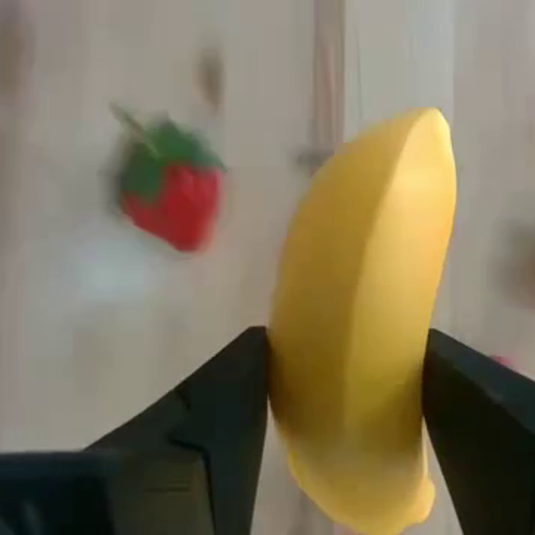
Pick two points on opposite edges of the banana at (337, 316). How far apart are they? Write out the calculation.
Physical size ≈ 2.9 cm
Endpoints: (272, 312), (429, 323)
Apparent size = √((429 - 272)² + (323 - 312)²) = 157 px
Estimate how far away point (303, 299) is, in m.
0.088
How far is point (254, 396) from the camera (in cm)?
8.2
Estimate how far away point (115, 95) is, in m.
0.166
